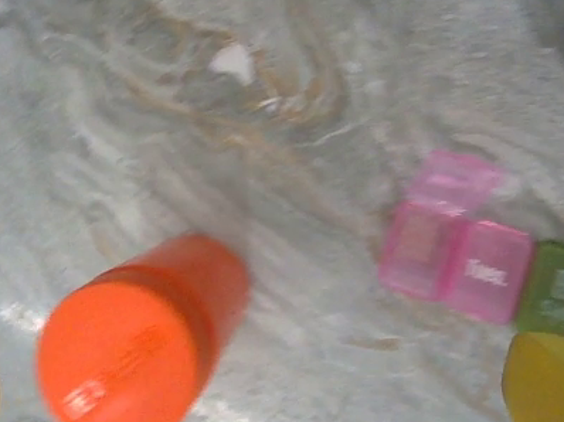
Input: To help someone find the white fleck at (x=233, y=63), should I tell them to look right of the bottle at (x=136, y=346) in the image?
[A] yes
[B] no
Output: [A] yes
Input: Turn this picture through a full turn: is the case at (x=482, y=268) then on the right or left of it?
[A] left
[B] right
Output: [B] right
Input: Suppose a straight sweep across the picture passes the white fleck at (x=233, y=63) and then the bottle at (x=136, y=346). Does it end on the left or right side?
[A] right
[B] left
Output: [B] left
